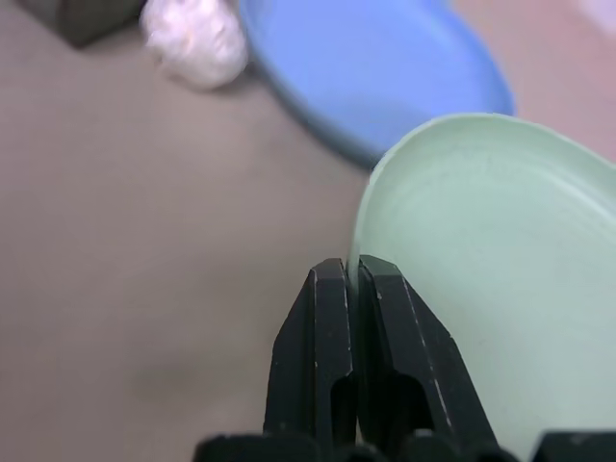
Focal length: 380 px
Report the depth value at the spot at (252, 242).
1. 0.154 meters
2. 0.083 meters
1. 0.154 meters
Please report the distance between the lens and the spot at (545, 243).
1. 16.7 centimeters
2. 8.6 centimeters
1. 16.7 centimeters
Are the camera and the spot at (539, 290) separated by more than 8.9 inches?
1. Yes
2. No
2. No
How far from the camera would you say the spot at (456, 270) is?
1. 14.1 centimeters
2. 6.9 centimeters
1. 14.1 centimeters
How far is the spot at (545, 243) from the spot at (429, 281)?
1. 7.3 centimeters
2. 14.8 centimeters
1. 7.3 centimeters
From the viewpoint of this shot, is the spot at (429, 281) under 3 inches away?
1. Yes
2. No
2. No
